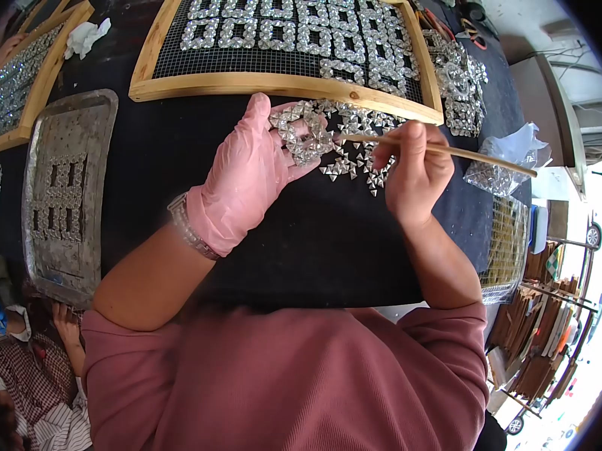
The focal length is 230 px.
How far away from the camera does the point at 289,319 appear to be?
25.4cm

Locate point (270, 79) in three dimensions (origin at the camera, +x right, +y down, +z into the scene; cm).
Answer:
(-3.1, -16.4, 22.1)

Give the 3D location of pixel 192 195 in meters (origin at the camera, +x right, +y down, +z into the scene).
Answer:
(-0.088, -0.025, 0.174)

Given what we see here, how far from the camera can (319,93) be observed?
0.822ft

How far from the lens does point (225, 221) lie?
0.18 metres

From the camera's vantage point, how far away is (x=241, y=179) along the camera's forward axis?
168 millimetres

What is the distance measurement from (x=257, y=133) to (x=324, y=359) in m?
0.21

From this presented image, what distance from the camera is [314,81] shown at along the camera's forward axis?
0.23 meters

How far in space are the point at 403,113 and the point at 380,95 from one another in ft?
0.14

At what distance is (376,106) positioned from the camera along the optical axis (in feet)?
0.88

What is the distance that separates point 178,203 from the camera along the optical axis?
0.591 feet

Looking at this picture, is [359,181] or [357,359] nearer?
[357,359]

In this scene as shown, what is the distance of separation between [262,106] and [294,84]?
0.09m

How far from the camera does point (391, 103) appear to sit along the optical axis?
25.7 centimetres

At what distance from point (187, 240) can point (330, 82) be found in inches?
9.26

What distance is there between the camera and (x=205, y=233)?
0.17m

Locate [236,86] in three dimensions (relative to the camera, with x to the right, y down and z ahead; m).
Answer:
(-0.069, -0.157, 0.220)

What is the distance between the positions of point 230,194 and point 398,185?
144mm

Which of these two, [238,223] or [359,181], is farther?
[359,181]

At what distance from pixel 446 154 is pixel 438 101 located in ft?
0.62
